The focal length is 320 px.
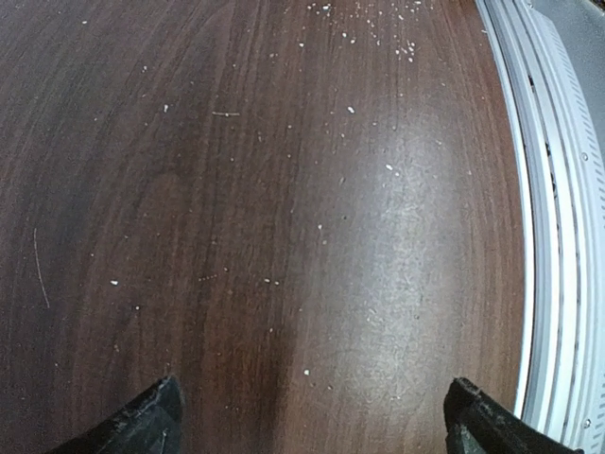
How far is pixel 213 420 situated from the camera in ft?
0.517

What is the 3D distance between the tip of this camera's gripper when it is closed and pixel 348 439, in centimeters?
10.4

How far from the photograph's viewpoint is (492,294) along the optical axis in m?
0.203

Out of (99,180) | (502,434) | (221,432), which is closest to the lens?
(502,434)

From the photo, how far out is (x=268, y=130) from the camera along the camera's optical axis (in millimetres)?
202

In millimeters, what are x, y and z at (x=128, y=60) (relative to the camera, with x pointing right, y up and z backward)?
(-146, 141, -199)

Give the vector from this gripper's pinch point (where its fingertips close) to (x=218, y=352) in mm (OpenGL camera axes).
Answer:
(-53, -13, -75)

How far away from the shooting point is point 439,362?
7.31 inches

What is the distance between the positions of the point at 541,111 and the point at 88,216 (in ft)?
1.369

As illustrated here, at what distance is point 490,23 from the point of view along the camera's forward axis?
0.285 meters

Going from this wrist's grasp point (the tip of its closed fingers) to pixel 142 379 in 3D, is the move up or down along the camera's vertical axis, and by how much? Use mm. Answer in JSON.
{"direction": "down", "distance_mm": 31}

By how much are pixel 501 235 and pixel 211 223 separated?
8.21 inches

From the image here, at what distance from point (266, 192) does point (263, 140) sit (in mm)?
37

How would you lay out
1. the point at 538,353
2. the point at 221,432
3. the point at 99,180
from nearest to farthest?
the point at 221,432 → the point at 99,180 → the point at 538,353

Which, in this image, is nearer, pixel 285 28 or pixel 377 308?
pixel 377 308

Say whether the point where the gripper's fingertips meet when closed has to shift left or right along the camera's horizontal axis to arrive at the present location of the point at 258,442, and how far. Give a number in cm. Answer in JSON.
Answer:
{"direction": "left", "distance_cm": 3.2}

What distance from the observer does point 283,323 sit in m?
0.177

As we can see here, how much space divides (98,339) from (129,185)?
0.098 metres

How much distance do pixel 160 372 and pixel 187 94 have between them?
0.184m

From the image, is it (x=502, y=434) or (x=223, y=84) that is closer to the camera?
(x=502, y=434)

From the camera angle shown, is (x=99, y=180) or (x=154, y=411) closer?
(x=154, y=411)

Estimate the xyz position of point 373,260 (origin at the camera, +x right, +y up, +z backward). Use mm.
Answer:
(39, -15, -194)

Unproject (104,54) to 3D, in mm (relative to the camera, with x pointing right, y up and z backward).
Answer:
(-172, 152, -197)

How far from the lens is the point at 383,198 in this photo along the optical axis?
0.670 ft

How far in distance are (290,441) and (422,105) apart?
256 millimetres

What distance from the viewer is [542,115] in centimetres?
25.9

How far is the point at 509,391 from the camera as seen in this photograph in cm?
18.9
